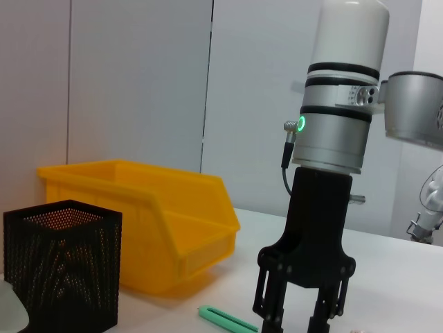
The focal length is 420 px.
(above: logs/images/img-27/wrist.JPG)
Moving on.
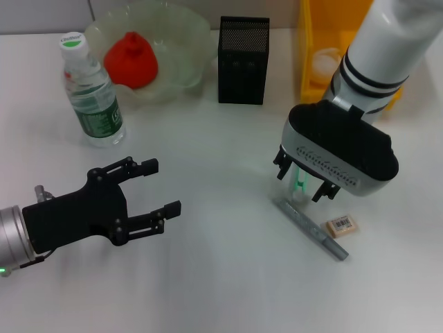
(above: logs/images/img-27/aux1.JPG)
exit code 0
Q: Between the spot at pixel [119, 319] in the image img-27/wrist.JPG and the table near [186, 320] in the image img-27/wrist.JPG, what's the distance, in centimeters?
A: 6.6 cm.
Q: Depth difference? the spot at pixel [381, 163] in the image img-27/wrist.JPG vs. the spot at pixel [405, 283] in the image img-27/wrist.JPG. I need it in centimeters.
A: 25.3 cm.
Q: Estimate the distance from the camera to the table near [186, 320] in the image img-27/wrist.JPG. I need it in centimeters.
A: 42.4 cm.
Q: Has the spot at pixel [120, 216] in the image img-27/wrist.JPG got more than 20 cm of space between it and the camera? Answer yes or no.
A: Yes.
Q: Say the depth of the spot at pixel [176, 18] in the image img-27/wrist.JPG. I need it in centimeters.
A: 79.3 cm.
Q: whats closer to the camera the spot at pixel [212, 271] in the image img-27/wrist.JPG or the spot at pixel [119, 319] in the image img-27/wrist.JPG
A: The spot at pixel [119, 319] in the image img-27/wrist.JPG.
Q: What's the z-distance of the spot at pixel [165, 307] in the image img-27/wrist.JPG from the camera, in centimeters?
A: 44.9 cm.
